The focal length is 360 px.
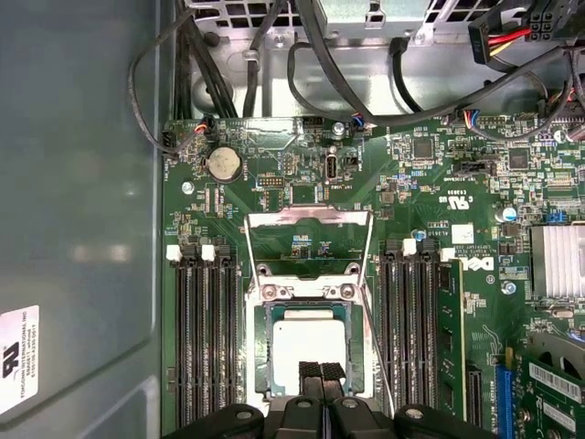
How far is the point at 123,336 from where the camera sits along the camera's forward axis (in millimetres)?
182

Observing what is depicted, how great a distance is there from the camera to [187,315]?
221 mm

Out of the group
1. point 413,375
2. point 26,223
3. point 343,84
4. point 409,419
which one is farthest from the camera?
point 413,375

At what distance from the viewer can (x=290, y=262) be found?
0.222 metres

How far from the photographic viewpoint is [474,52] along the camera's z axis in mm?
195

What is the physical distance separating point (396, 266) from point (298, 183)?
7.8cm

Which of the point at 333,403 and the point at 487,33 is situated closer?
the point at 333,403

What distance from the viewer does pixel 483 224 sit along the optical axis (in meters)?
0.219

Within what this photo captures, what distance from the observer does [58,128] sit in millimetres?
134

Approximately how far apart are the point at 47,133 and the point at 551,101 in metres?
0.265

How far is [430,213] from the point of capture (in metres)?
0.221

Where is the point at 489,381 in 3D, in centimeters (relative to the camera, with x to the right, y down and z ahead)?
(11.8, 9.4, 21.4)

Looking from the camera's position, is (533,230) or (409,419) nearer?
(409,419)

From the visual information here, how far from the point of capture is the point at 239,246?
0.224 meters

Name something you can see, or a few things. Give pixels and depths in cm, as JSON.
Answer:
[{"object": "flipped-open cpu cover", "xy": [310, 219], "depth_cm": 22.0}]

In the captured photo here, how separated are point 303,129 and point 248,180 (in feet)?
0.156

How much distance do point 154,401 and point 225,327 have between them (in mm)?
62

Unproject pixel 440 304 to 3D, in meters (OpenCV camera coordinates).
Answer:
(0.085, 0.046, 0.208)
